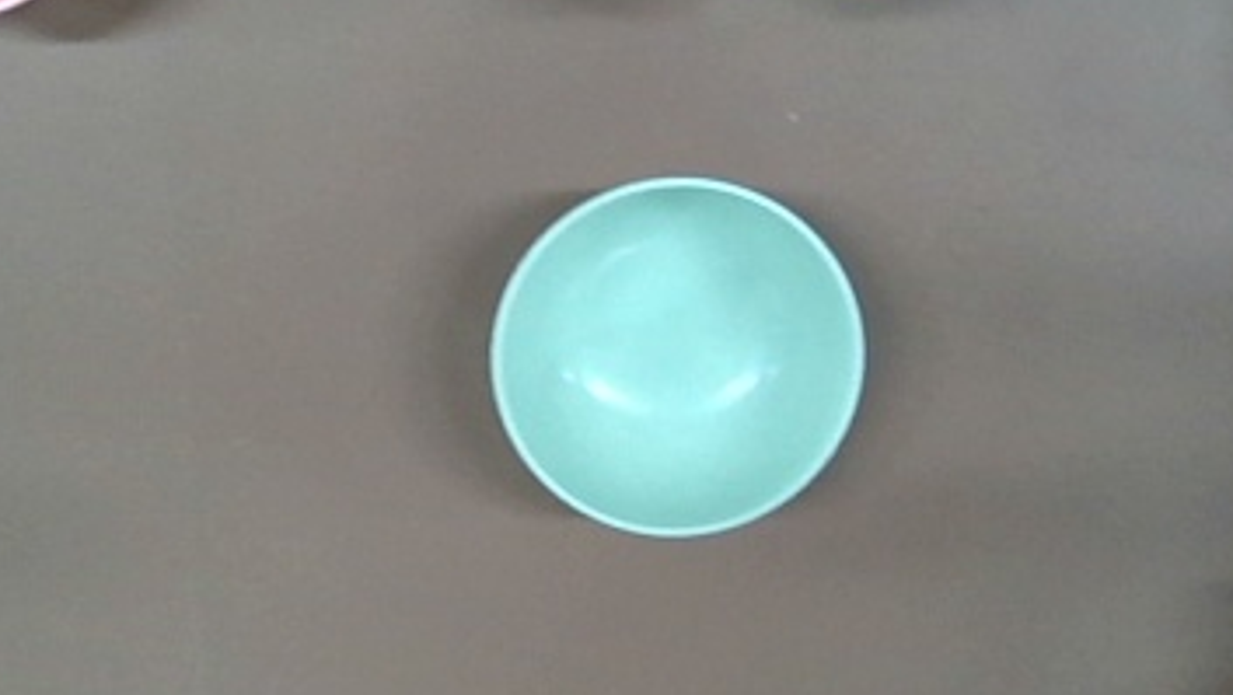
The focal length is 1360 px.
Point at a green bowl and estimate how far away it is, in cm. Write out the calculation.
Pixel: (679, 326)
Edges: (494, 357), (864, 357)
Size in the image = 864 - 494 = 370 px
Real size: about 13.9 cm
Depth = focal length * real size / size in the image = 1360 * 13.9 / 370 = 51.1 cm
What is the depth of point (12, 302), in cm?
54.1
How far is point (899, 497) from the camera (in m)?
0.565
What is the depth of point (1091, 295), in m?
0.543
